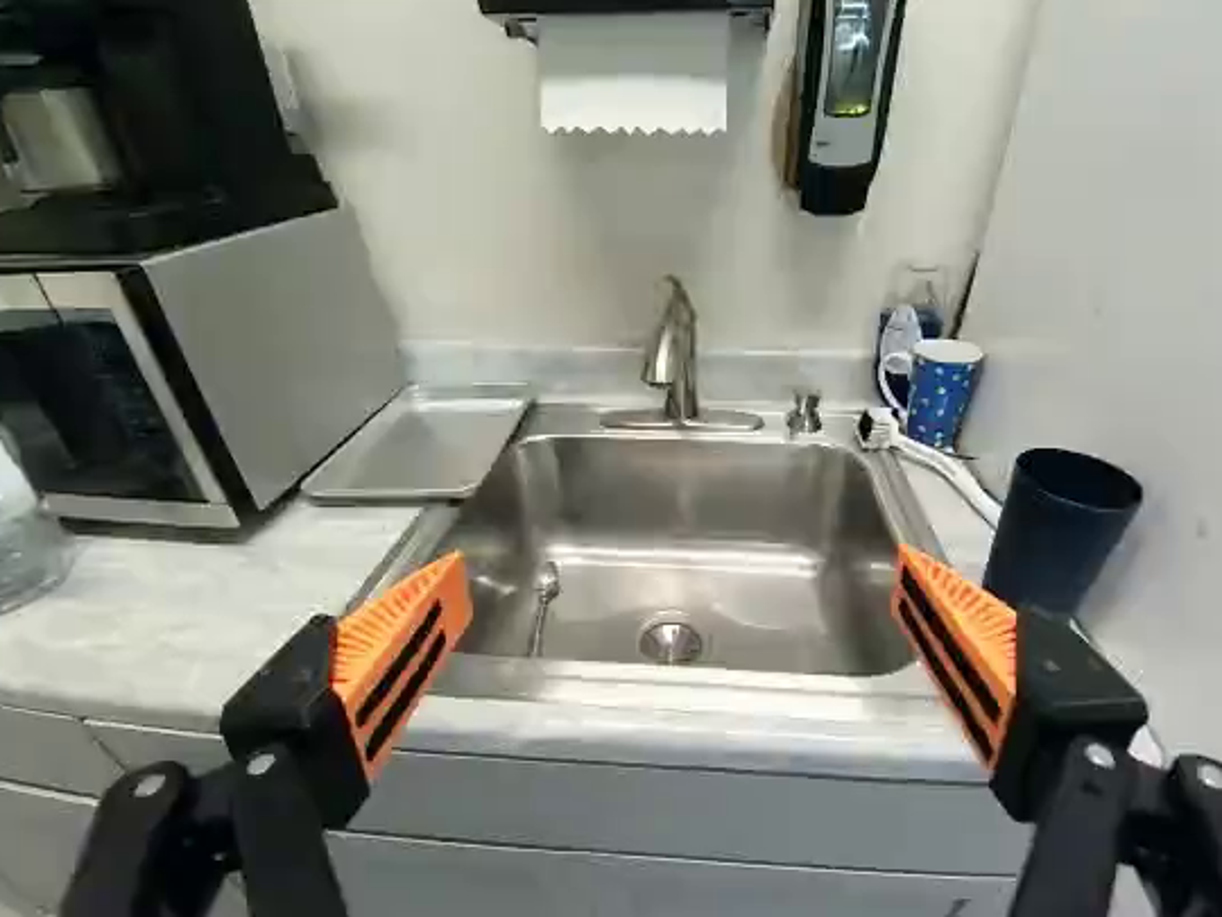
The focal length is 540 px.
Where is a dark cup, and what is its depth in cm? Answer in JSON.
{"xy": [1069, 508], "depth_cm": 40.5}
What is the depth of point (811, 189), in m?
0.699
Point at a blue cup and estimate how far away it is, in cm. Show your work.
Location: (942, 365)
Edge pixels: (911, 390), (969, 396)
Span in pixels = sqrt((969 - 911)**2 + (396 - 390)**2) = 58 px
Actual span ~ 7.5 cm
Depth = focal length * actual span / span in pixels = 540 * 7.5 / 58 = 69.8 cm
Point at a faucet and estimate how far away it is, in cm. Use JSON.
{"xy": [670, 354], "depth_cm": 61.1}
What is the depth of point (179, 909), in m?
0.094
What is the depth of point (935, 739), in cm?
42.4
